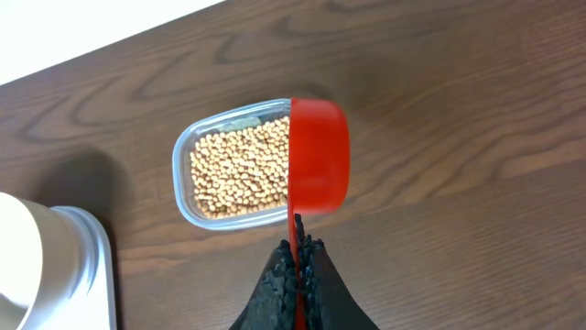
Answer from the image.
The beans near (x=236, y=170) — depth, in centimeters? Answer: Around 32.1 cm.
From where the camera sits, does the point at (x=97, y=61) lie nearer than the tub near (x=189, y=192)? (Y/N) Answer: N
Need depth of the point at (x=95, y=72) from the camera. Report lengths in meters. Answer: Approximately 0.453 m.
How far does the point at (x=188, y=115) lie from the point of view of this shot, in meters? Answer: I'd say 0.407 m.
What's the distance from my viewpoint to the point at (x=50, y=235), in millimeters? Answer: 301 mm or so.
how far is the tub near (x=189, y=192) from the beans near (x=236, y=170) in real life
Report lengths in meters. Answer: Roughly 0.054 m.
